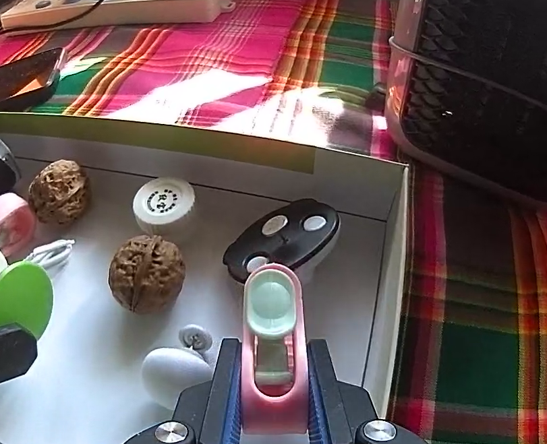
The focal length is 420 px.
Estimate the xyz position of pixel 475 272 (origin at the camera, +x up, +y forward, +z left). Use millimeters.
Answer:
(-21, 167, -89)

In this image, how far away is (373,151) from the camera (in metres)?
0.215

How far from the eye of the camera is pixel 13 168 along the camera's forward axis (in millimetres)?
186

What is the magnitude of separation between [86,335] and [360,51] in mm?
267

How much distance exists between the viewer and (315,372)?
0.099 metres

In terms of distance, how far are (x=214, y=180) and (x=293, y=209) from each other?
4.4 cm

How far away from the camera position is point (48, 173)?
0.533 feet

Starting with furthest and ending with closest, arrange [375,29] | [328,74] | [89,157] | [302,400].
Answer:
[375,29] → [328,74] → [89,157] → [302,400]

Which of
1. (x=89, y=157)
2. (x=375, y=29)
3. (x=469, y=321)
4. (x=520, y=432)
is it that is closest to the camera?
(x=520, y=432)

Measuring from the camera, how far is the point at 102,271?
0.165 metres

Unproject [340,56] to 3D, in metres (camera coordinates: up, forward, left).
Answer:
(0.121, 0.285, -0.049)

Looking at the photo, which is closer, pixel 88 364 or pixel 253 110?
pixel 88 364

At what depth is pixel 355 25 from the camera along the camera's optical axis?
0.326 meters

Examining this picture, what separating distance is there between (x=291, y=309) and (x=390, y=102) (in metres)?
0.129

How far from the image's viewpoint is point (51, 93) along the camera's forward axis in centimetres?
25.6

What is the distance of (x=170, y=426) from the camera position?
7.7 cm

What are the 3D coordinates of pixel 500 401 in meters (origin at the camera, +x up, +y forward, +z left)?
(-0.067, 0.130, -0.087)

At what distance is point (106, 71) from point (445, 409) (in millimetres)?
290

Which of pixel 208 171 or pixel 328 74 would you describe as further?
pixel 328 74

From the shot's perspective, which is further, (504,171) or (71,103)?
(71,103)

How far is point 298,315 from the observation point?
113mm

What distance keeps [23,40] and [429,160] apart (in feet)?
1.313

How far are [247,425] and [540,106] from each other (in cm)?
16.1
